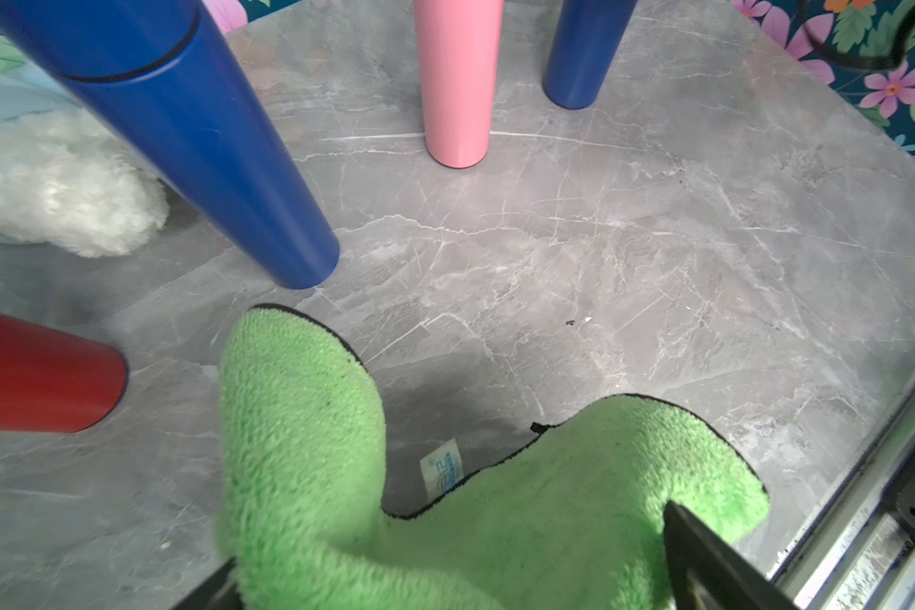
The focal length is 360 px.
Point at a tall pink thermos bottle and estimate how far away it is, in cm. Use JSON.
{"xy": [455, 25], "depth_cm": 24.5}
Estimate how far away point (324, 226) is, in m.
0.289
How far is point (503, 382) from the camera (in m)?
0.304
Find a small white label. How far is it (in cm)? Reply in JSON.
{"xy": [442, 464], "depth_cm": 28.0}
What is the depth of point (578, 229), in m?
0.357
